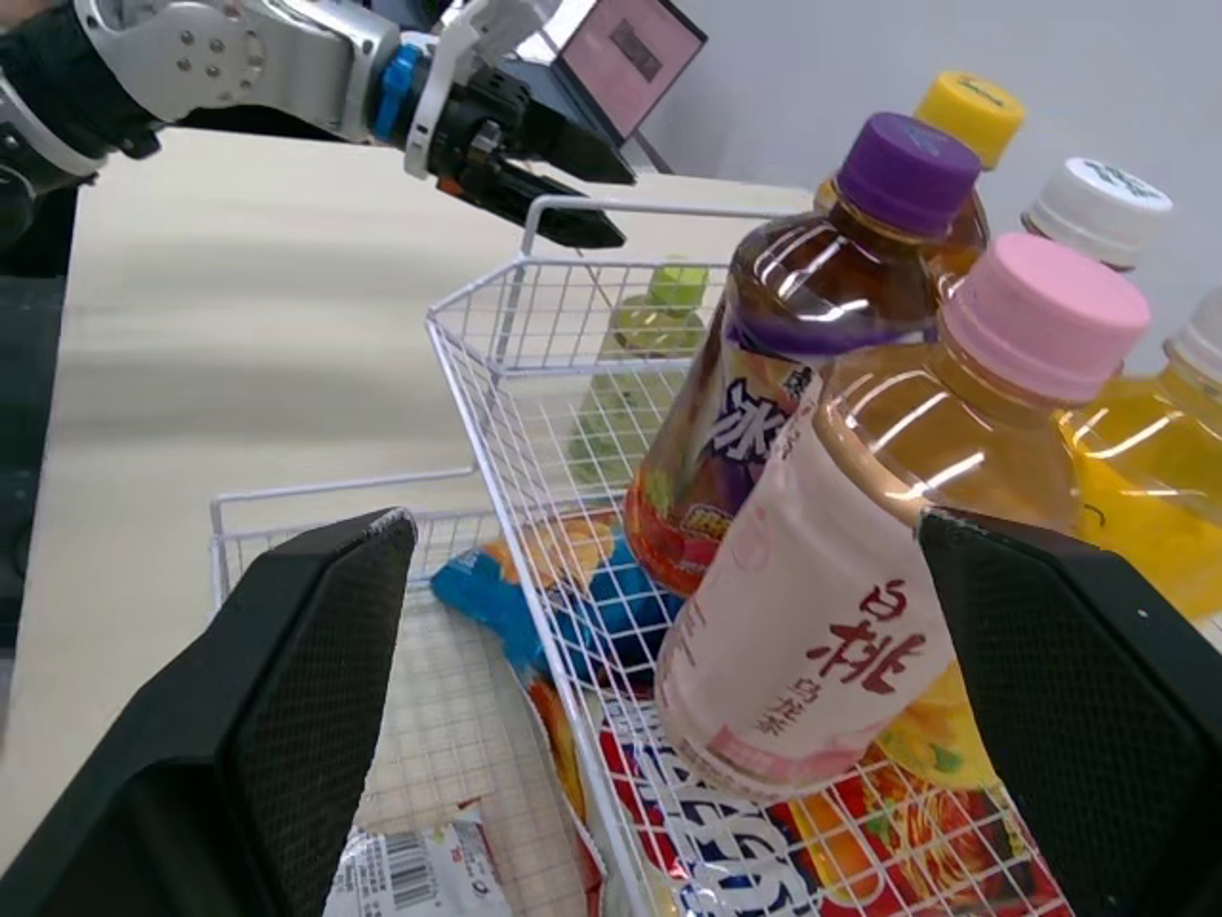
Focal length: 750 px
(1) Would the pink cap seen at 1051,319 make it through a 0.013 m-wide passage?
Solution: No.
(2) The purple cap seen at 905,172 width, in m? Tell me briefly.
Solution: Close to 0.029 m.
(3) Which has the larger depth value, the pink-capped bottle seen at 808,639 or the yellow-capped bottle seen at 965,106? Answer in a sentence.
Solution: It would be the yellow-capped bottle.
(4) Guess how far the purple cap seen at 905,172 is from the lens. [m] Answer in a sentence.
Solution: That's 0.169 m.
(5) Report the point-to-point distance between the pink cap seen at 1051,319 and the yellow-capped bottle seen at 965,106. [m] Tell me briefly.
Solution: About 0.125 m apart.
